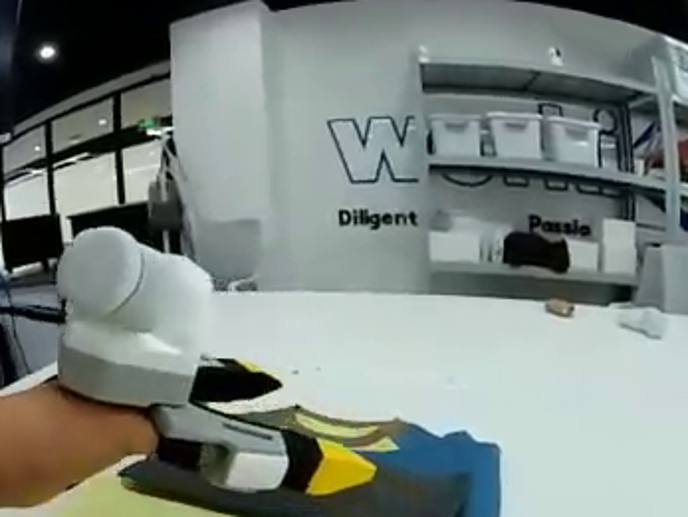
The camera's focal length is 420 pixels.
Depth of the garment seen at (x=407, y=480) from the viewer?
Approximately 32 cm.
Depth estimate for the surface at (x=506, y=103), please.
Approximately 251 cm.
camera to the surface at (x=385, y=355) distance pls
Approximately 67 cm.
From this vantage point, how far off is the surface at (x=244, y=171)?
Approximately 260 cm.
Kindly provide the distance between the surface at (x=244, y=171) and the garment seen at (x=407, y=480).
Approximately 250 cm.
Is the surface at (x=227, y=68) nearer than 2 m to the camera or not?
Nope.
